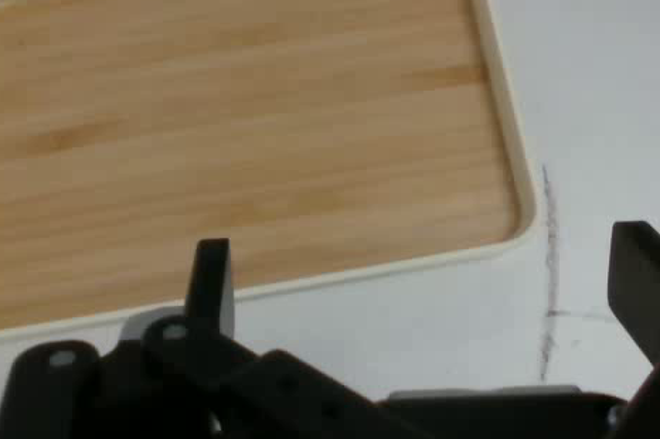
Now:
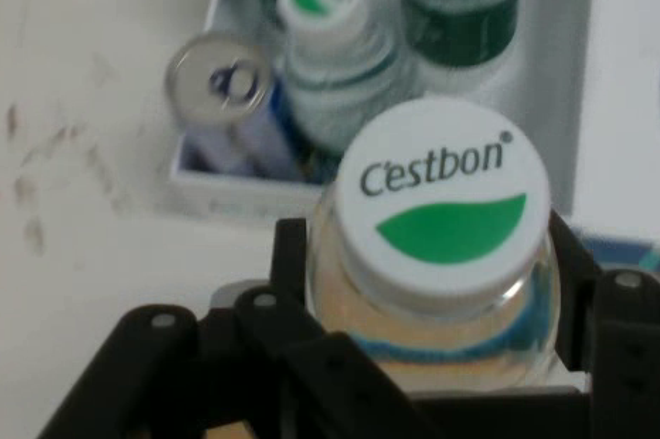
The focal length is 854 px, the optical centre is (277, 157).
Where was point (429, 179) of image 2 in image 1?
out of view
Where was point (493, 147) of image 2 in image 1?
out of view
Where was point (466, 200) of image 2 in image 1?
out of view
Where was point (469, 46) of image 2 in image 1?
out of view
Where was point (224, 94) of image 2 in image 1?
out of view
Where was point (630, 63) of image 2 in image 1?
out of view
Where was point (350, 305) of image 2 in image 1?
out of view
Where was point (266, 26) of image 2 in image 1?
out of view
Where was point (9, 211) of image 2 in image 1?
out of view
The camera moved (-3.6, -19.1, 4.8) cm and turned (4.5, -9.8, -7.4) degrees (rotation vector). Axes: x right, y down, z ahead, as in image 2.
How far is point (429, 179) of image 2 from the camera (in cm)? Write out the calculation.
Match in image 1: out of view, so can't triangulate
Depth by eye ≈ 14.5 cm
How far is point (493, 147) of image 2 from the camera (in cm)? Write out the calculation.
Match in image 1: out of view, so can't triangulate
Depth by eye ≈ 14.7 cm
